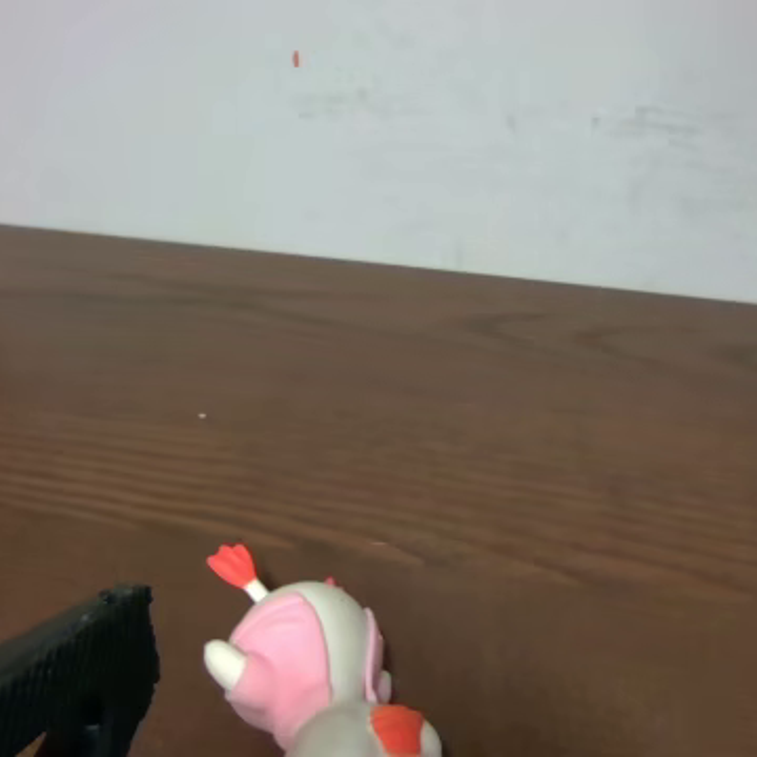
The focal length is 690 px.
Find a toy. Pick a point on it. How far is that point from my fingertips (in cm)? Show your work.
Where the fingertips would meet: pixel (464, 621), depth ≈ 9.5 cm
Toy: pixel (301, 676), depth ≈ 21.9 cm
Forward = object depth - fingertip depth = 21.9 - 9.5 = 12.4 cm
Right of the fingertips ≈ -5.4 cm
Down from the fingertips ≈ 6.2 cm
Total distance = sqrt(forward^2 + right^2 + down^2) = sqrt(12.4^2 + (-5.4)^2 + 6.2^2) = 14.9 cm
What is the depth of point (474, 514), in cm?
35.4
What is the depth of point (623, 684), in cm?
27.6
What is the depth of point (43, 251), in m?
0.59
